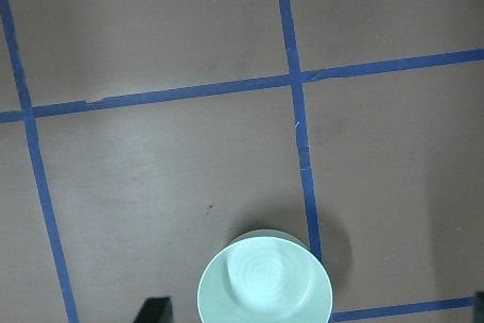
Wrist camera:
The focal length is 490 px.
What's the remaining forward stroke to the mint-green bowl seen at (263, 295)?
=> 30.3 cm
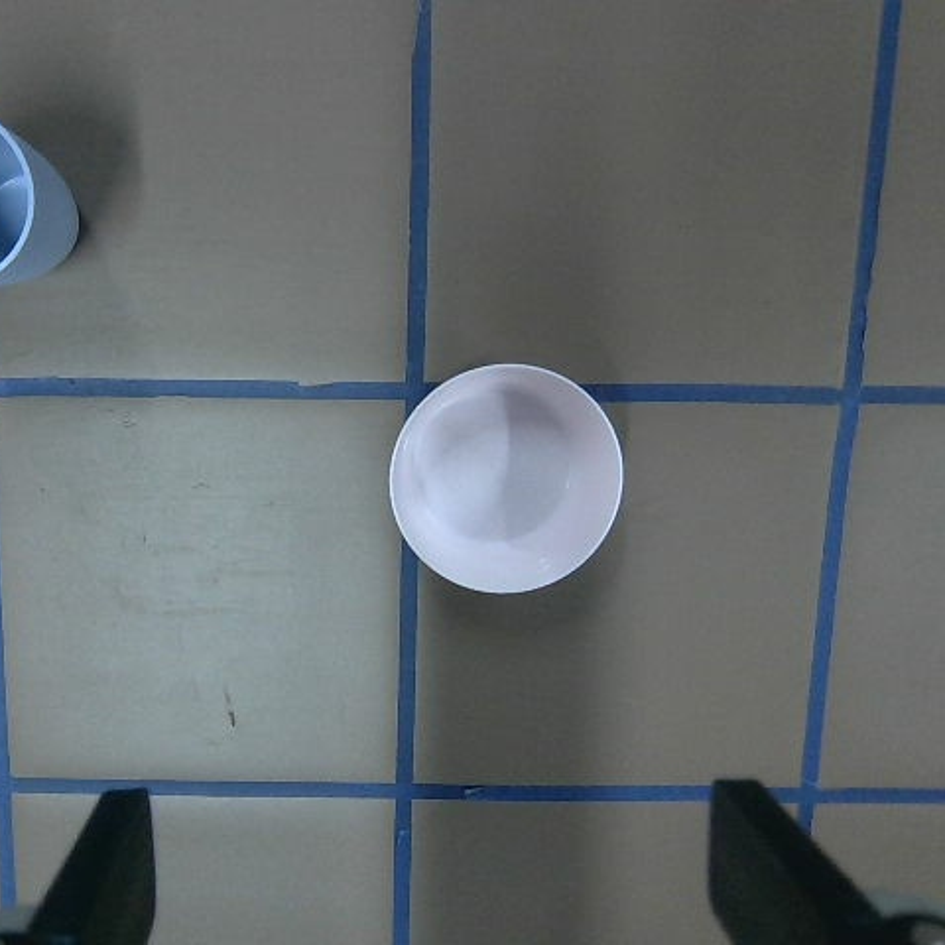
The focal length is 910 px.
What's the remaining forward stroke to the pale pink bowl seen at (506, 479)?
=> 34.7 cm
